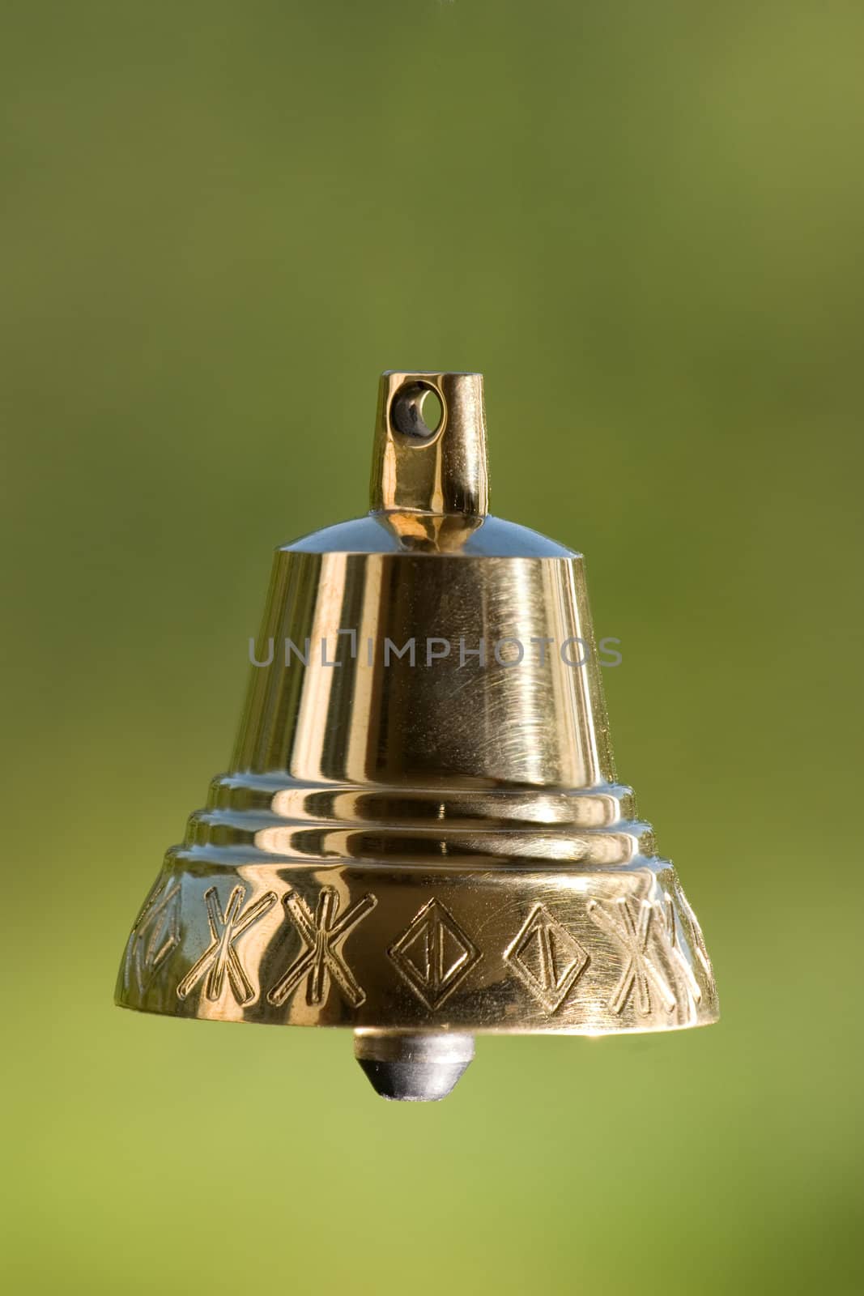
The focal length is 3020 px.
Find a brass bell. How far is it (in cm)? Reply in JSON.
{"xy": [423, 794], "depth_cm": 26.6}
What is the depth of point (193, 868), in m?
0.273
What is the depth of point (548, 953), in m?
0.261
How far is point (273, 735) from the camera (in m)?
0.278
